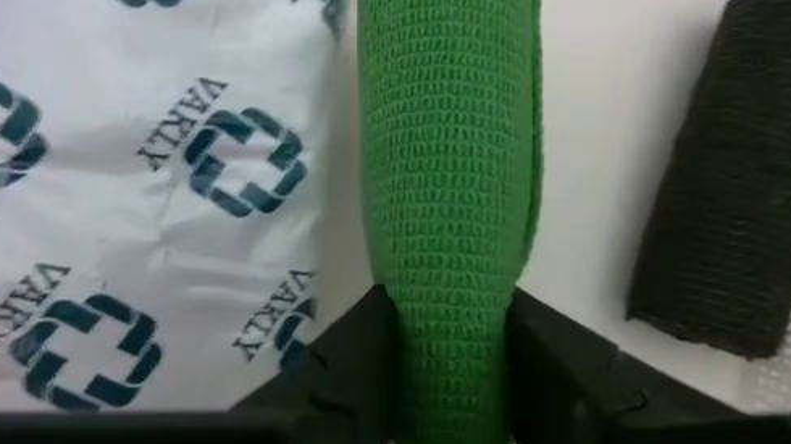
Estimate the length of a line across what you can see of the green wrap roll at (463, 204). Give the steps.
Physical size ≈ 3.5 cm
Edges: (364, 204), (539, 204)
Size in the image = 539 - 364 = 175 px
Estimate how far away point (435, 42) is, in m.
0.092
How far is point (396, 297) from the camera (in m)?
0.090
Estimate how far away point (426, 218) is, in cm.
9.0
